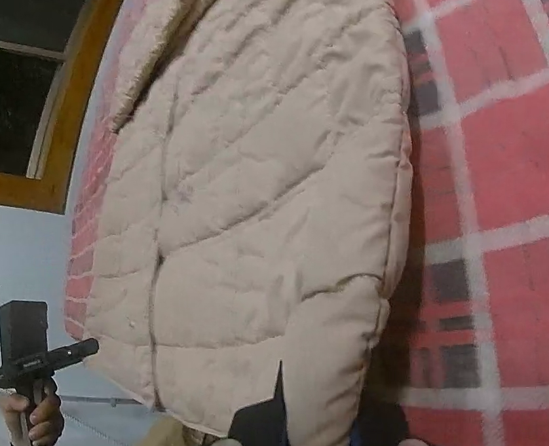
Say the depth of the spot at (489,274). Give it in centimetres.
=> It's 10.9 centimetres away.
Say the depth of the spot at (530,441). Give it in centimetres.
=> It's 8.5 centimetres away.
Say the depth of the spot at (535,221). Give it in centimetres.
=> It's 9.9 centimetres away.
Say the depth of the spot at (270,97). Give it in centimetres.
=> It's 21.0 centimetres away.
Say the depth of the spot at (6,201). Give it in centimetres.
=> It's 153.0 centimetres away.
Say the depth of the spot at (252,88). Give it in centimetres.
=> It's 22.8 centimetres away.
